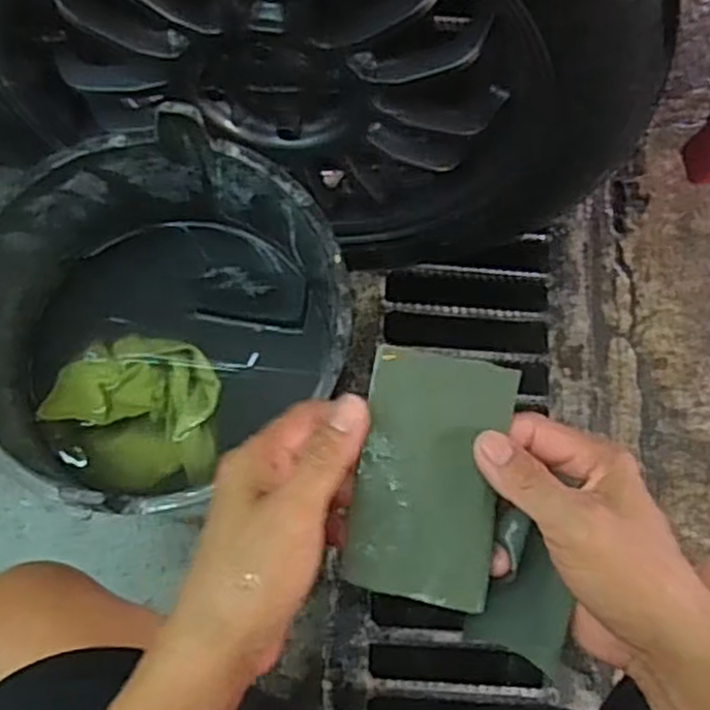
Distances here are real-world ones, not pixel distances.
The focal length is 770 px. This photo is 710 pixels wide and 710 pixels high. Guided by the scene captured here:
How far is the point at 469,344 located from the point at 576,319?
0.424ft

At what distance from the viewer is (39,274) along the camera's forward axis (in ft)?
2.217

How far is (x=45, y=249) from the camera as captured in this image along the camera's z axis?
66.7cm

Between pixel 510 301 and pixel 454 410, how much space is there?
0.572 metres

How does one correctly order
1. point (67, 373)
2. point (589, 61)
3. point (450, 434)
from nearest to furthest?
point (450, 434) → point (589, 61) → point (67, 373)

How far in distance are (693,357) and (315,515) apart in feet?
2.206

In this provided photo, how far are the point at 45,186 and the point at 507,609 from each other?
0.483m

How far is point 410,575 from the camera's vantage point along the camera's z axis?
1.220 ft

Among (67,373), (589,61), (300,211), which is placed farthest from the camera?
(67,373)

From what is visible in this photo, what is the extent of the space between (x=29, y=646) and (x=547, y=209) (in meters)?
0.550

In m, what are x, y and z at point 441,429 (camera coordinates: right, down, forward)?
(0.042, 0.036, 0.370)

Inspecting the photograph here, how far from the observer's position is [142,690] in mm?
321

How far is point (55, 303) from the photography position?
0.704m

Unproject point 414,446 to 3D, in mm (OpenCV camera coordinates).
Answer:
(29, 44, 371)

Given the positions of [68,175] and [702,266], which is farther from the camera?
[702,266]

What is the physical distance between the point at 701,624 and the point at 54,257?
58.3 centimetres

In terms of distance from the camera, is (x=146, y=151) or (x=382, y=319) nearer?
(x=146, y=151)

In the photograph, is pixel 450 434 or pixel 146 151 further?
pixel 146 151

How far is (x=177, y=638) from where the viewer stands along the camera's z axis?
1.070 feet

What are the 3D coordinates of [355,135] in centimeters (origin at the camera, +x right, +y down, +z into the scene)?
(0.0, -18.6, 65.8)

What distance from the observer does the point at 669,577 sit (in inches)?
13.21

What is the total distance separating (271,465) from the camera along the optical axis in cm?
36.4

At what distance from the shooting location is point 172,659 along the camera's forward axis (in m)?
0.322
